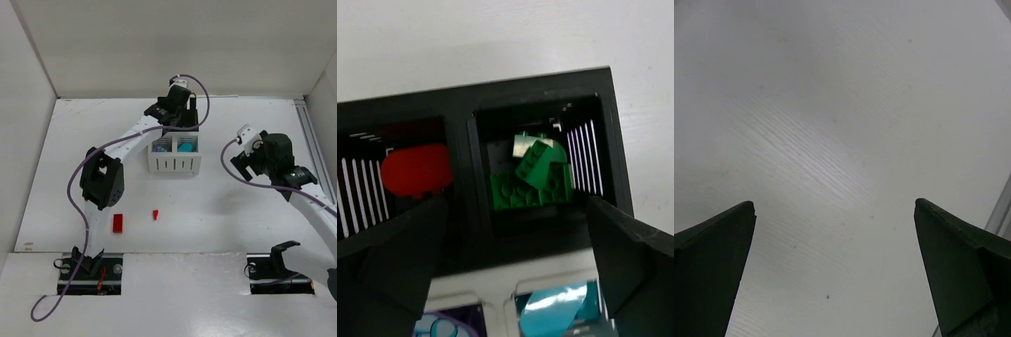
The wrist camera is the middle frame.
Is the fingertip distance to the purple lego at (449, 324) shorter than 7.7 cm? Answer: no
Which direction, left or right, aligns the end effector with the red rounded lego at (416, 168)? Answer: My answer: left.
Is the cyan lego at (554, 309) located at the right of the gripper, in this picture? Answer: yes
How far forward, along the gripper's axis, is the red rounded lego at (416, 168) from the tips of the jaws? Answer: Roughly 2.3 in ahead of the tips.
